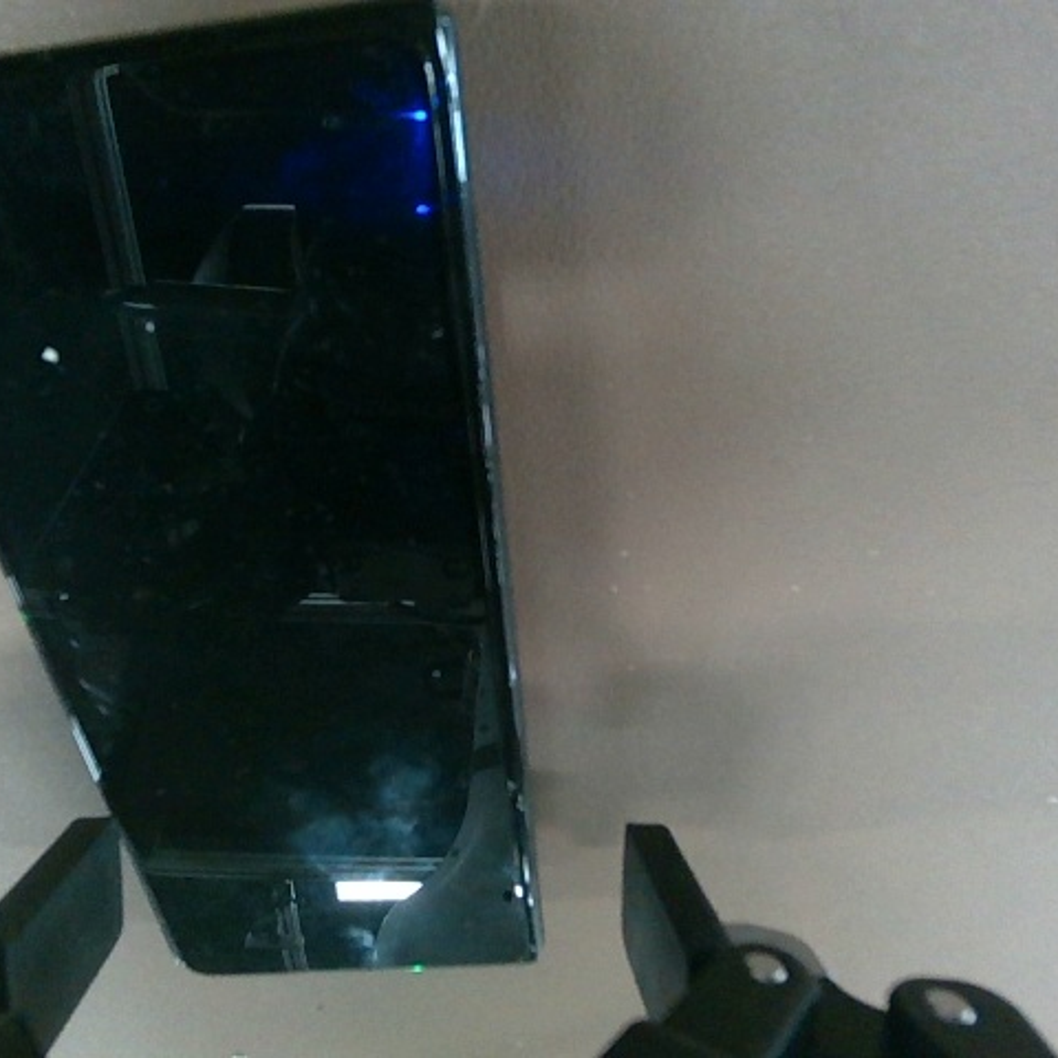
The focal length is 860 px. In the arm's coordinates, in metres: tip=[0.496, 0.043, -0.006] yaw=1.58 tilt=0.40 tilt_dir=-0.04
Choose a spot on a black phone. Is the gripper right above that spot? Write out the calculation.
Black phone: pixel (175, 258)
Where the gripper would land: (381, 842)
Offset right in the image ≈ -0.017 m
Offset up in the image ≈ 0.113 m
Image right, in the arm's axes = (cos(yaw), sin(yaw)) = (cos(1.58), sin(1.58)) = (-0.009, 1.000)
Image up, in the arm's axes = (-sin(yaw), cos(yaw)) = (-1.000, -0.009)
Move = offset right × image right + offset up × image up = -0.017 × (-0.009, 1.000) + 0.113 × (-1.000, -0.009) = (-0.113, -0.018) m
New position = tip + move = (0.496, 0.043) + (-0.113, -0.018) = (0.383, 0.025) m
Distance to move = √((-0.113)² + (-0.018)²) = 0.114 m
Lined up (within 0.02 m)? 0.114 ≥ 0.02, so no
